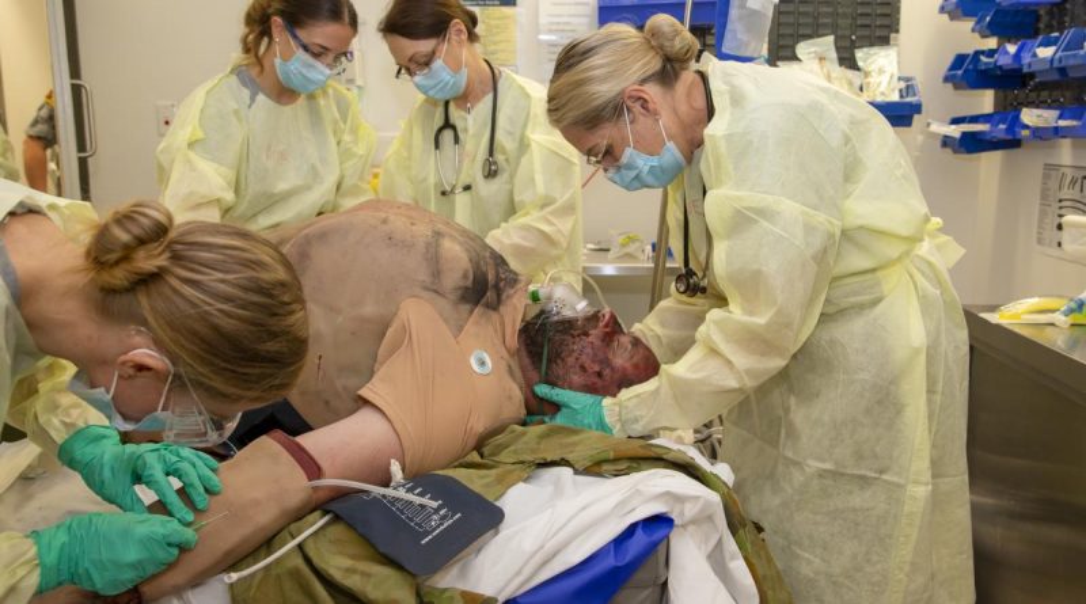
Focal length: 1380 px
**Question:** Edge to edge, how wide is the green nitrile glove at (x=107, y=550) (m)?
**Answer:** Approximately 0.08 metres.

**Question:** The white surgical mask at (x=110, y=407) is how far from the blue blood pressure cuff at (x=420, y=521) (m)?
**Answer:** Approximately 0.37 metres.

